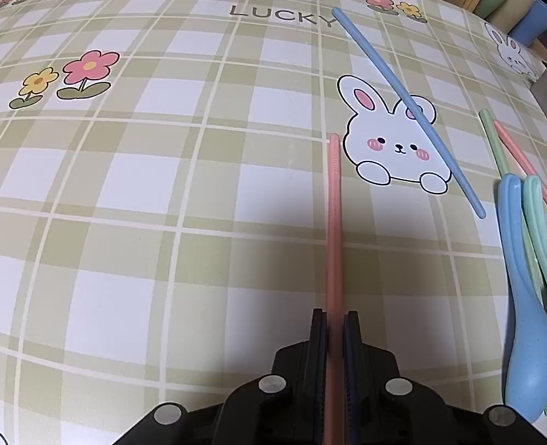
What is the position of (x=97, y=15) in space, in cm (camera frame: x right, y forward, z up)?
(-16.2, 22.5, 17.7)

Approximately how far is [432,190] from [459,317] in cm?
7.4

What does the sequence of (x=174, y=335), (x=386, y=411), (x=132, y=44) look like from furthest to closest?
(x=132, y=44) → (x=174, y=335) → (x=386, y=411)

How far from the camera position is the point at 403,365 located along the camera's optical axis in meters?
0.125

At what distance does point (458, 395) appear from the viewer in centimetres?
11.9

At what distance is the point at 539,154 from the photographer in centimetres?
22.1

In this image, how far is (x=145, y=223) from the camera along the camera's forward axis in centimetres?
14.1

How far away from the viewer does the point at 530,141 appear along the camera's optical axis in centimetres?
22.8

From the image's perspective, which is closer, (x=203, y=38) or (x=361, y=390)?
(x=361, y=390)

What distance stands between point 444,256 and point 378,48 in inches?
7.39

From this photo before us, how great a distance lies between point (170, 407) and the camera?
0.070m

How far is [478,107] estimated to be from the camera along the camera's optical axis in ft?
0.762

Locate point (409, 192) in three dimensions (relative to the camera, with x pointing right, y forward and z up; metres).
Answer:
(0.073, 0.171, 0.017)

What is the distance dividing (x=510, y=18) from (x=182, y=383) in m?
0.636

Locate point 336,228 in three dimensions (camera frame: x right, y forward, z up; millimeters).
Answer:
(29, 153, -3)

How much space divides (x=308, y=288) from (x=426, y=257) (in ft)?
0.207

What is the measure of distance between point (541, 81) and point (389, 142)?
265 millimetres

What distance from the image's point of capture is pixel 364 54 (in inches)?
9.31

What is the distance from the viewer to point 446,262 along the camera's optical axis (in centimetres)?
15.2

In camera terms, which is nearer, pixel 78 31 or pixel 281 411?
pixel 281 411

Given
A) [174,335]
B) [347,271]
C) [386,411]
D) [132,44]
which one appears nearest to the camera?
[386,411]

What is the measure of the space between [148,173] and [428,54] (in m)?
0.265

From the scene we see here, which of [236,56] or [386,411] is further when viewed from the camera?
[236,56]
